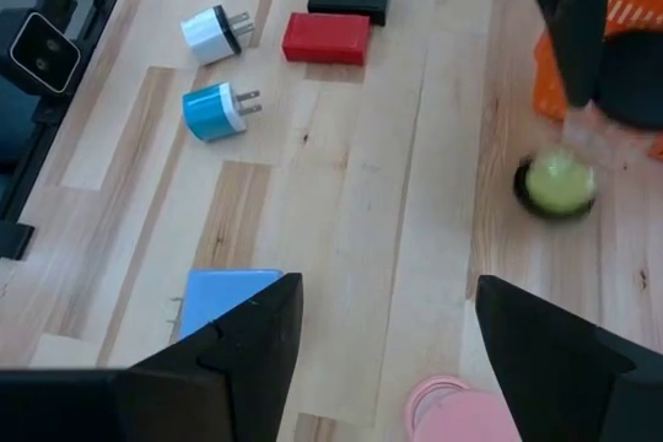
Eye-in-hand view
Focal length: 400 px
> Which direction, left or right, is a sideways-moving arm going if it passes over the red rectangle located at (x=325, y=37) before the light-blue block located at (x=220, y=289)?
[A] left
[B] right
[A]
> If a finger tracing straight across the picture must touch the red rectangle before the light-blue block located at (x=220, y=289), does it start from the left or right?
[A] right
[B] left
[A]
